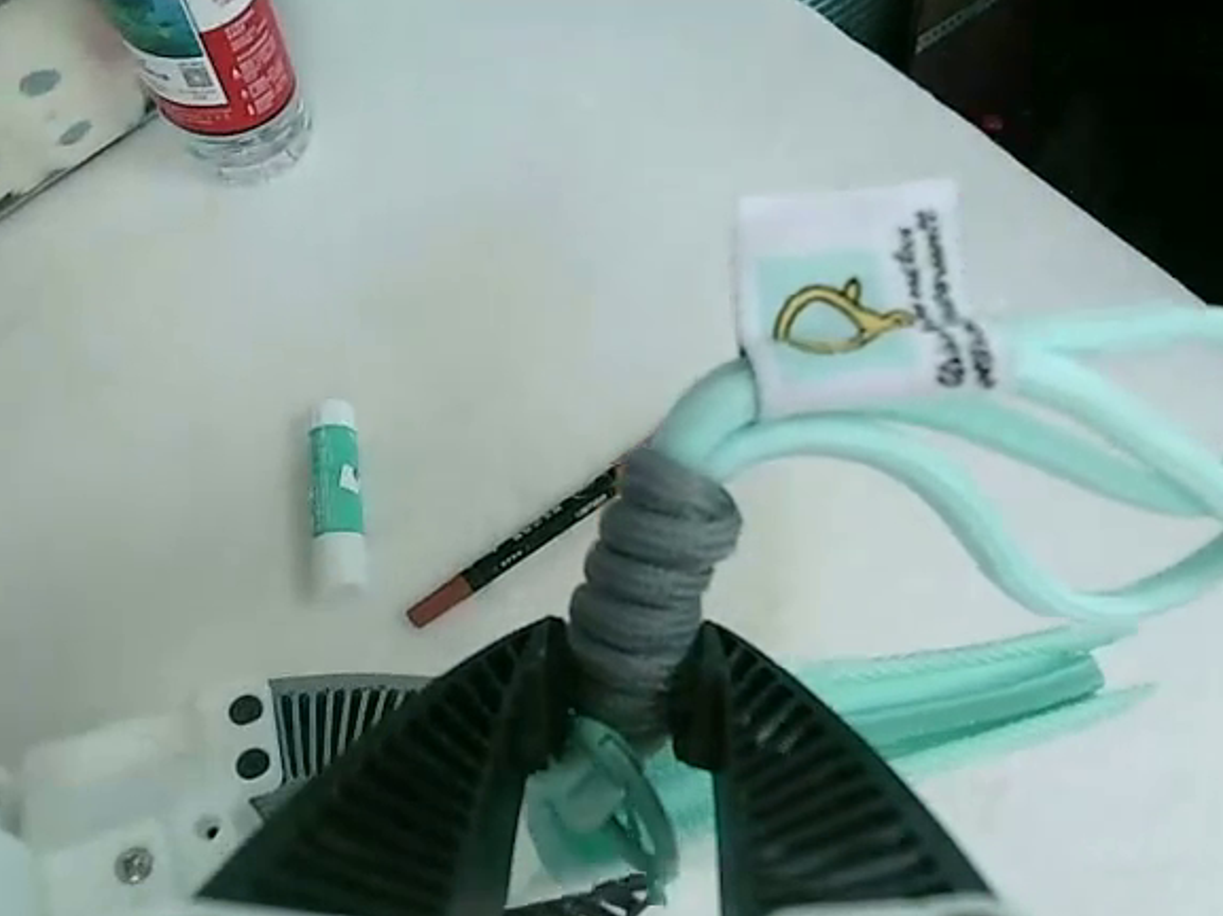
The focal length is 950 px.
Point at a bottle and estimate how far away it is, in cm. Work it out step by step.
Location: (215, 62)
Edge pixels: (153, 97), (281, 30)
Apparent span = √((281 − 153)² + (97 − 30)²) = 144 px
True span ≈ 5.9 cm
Distance = focal length × true span ÷ apparent span = 950 × 5.9 ÷ 144 = 38.9 cm
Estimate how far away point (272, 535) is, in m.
0.371
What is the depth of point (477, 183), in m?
0.435
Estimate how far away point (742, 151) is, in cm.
44.7
